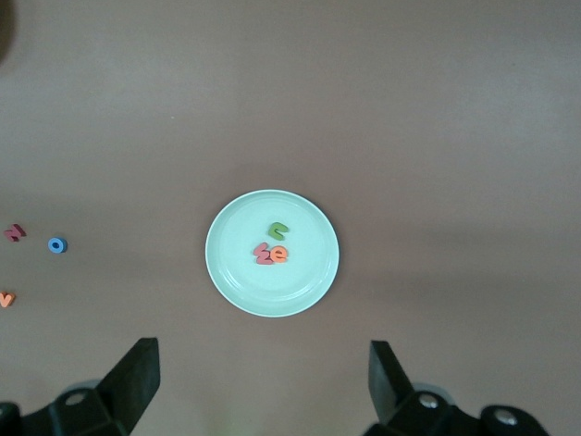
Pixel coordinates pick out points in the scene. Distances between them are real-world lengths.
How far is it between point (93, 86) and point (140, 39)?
0.10 meters

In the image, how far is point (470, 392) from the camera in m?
0.59

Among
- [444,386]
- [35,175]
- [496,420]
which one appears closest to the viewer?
[496,420]

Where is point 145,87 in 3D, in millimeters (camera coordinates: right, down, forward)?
(-208, -188, 512)

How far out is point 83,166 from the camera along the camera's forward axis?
21.30 inches

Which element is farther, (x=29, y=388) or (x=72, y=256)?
(x=29, y=388)

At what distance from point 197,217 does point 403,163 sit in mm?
318

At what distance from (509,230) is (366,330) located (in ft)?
0.87

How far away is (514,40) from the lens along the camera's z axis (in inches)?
18.72

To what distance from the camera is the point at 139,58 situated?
19.83 inches

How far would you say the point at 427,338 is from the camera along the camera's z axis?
57.3 centimetres

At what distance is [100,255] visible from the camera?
0.57 metres

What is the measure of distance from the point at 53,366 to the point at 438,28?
81.4cm

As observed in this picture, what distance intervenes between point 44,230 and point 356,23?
56.6 cm

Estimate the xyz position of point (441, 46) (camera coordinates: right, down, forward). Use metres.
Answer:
(0.205, -0.232, 0.482)

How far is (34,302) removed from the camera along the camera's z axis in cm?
59.5

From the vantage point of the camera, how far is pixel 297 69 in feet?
1.63

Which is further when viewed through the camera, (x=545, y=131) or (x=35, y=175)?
(x=35, y=175)

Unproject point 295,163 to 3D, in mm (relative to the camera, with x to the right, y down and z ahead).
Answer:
(7, -80, 525)

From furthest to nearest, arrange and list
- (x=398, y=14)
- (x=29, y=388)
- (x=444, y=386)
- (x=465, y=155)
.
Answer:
(x=29, y=388), (x=444, y=386), (x=465, y=155), (x=398, y=14)

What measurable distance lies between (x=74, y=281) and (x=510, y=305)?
0.70 meters

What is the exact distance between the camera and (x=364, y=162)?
20.46 inches

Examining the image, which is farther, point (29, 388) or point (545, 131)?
point (29, 388)
